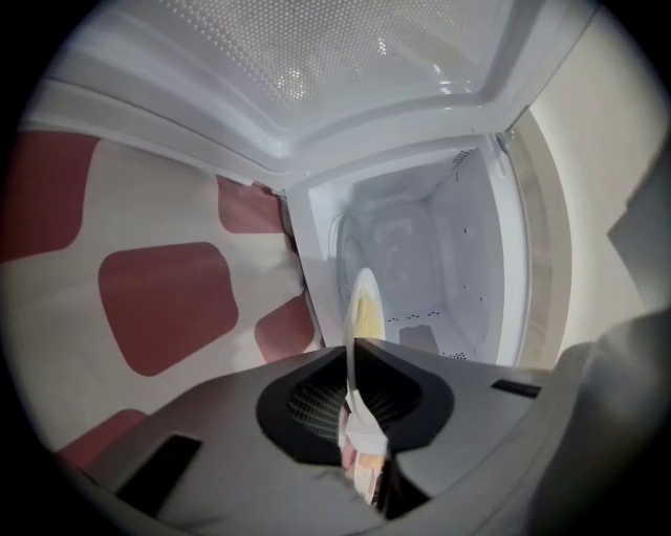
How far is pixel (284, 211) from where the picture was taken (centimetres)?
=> 17.9 cm
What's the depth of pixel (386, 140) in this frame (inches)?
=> 3.9 in
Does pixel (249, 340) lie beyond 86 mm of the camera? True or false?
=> True
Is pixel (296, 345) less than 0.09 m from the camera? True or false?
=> False
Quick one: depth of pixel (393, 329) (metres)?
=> 0.357 m
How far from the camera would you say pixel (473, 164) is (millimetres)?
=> 118 mm
